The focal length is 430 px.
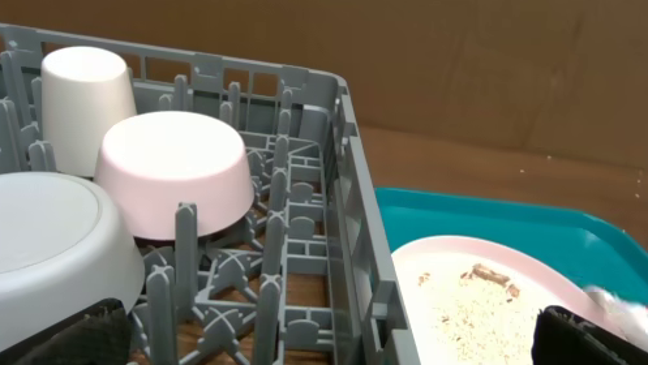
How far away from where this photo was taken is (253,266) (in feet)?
1.003

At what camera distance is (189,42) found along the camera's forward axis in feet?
1.904

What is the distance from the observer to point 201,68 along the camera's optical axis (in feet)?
1.524

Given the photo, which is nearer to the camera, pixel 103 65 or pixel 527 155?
pixel 103 65

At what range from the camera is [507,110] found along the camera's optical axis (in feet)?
1.999

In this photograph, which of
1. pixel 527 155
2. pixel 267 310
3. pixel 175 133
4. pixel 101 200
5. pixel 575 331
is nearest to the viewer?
pixel 575 331

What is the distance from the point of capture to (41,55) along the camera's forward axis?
449mm

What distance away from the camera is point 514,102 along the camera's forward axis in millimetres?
603

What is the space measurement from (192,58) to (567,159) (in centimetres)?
55.8

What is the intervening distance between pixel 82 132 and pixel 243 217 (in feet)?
0.446

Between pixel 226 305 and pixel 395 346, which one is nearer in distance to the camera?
pixel 395 346

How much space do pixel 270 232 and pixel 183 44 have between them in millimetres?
422

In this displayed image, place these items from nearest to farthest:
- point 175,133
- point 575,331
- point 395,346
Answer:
point 575,331, point 395,346, point 175,133

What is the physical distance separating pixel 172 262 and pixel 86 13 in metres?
0.461

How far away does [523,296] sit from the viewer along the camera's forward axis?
351mm

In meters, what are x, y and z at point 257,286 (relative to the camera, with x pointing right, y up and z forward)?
(-0.048, -0.075, 0.309)

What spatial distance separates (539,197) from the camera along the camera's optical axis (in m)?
0.523

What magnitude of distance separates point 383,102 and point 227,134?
1.098 feet

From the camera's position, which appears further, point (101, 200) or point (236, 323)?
point (236, 323)

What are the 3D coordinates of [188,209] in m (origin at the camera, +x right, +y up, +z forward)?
(-0.080, -0.016, 0.253)

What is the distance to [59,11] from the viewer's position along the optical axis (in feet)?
1.899

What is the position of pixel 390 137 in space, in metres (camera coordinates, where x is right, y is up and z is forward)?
(0.096, 0.065, 0.606)

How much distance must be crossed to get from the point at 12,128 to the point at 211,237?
0.637ft
